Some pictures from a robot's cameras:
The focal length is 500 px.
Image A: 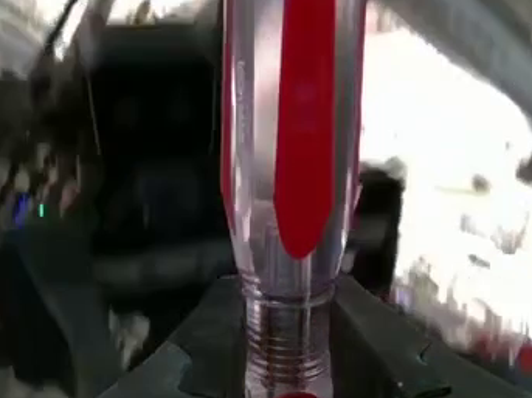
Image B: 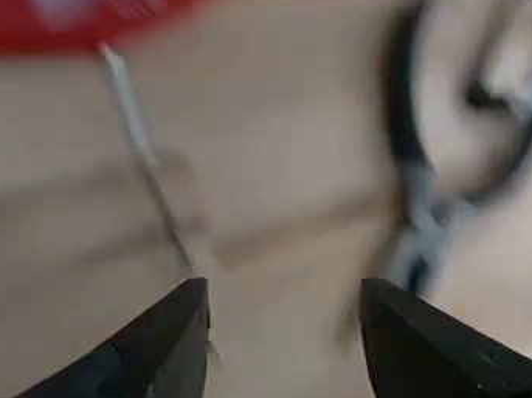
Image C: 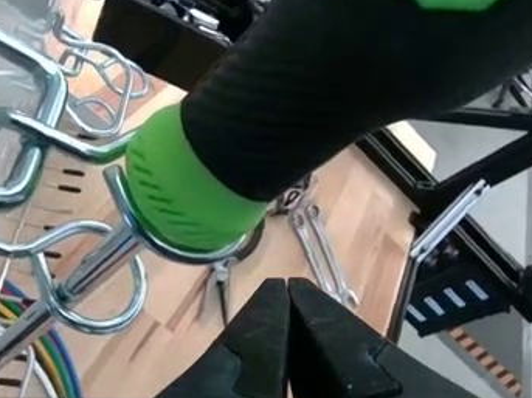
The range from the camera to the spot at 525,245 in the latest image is 284.4 cm.
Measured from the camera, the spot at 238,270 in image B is 16.5 cm away.
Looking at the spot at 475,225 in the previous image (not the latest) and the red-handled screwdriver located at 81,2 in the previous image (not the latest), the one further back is the spot at 475,225 in the previous image (not the latest).
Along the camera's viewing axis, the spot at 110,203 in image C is 48.1 cm out.
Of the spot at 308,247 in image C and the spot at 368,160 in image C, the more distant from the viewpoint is the spot at 368,160 in image C.
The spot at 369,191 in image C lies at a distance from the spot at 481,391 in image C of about 161.5 cm.
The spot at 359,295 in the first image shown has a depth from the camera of 9.5 cm.
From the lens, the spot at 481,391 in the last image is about 199.6 cm away.
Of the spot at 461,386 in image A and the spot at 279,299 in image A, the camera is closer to the spot at 461,386 in image A.
